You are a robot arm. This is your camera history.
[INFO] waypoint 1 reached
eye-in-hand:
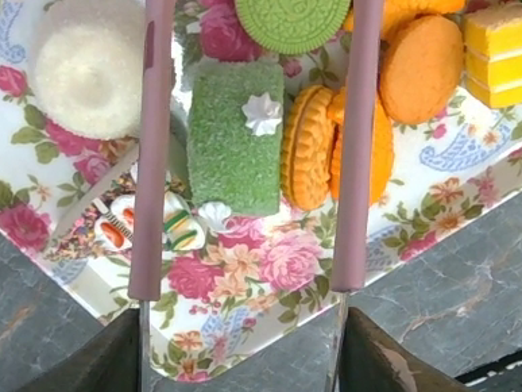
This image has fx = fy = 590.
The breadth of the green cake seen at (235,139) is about 0.034m.
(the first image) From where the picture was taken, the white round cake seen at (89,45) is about 0.208m away.
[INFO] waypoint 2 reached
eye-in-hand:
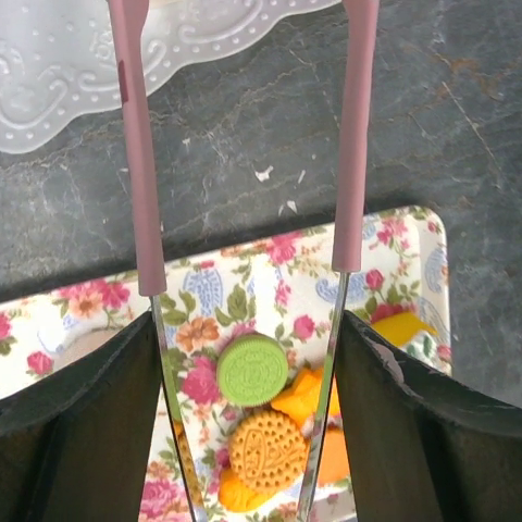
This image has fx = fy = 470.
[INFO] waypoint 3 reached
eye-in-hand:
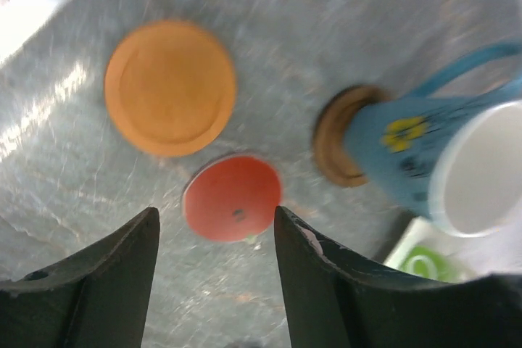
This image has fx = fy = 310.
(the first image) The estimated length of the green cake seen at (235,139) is 0.057m.
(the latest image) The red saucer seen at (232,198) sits 0.260m from the camera.
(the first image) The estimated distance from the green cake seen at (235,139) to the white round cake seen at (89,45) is 0.062m.
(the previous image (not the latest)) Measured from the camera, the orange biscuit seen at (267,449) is 0.287m away.
